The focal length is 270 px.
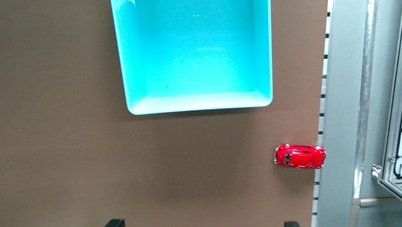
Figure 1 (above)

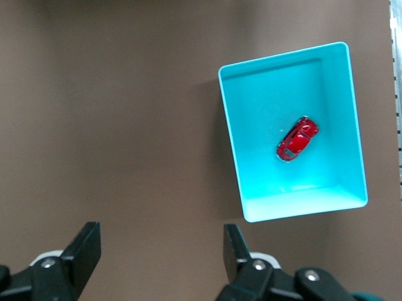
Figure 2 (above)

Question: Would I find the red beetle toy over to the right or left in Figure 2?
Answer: Right.

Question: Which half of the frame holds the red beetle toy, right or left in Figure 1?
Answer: Right.

